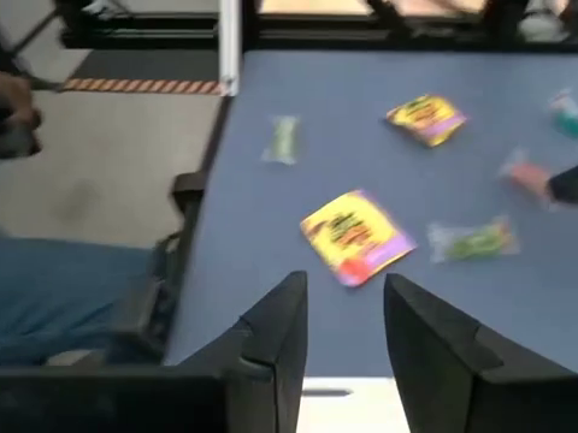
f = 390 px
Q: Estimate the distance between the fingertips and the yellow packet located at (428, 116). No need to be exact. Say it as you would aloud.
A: Three hundred eighty millimetres
